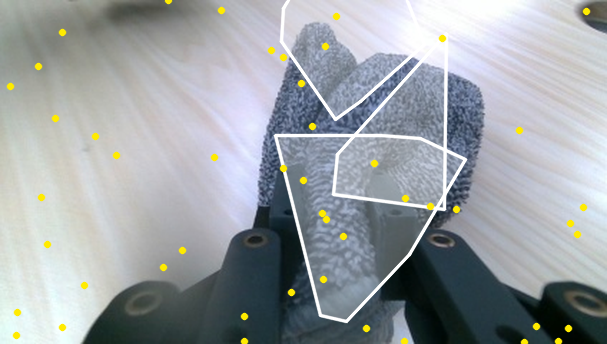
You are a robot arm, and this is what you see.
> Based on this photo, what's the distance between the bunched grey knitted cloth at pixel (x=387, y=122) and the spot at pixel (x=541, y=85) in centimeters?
17.2 cm
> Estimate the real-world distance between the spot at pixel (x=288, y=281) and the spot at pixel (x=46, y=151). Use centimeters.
21.0 cm
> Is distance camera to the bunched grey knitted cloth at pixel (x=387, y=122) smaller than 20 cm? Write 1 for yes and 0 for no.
1
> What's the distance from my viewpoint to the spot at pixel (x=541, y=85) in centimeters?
20.3 cm
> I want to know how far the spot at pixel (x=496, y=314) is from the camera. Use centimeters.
4.9 cm
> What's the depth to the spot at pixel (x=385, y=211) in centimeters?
7.7 cm
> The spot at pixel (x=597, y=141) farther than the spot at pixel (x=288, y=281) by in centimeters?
10.3 cm
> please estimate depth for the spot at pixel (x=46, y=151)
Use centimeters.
20.1 cm
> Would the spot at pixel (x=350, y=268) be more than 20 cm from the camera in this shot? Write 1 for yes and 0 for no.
0
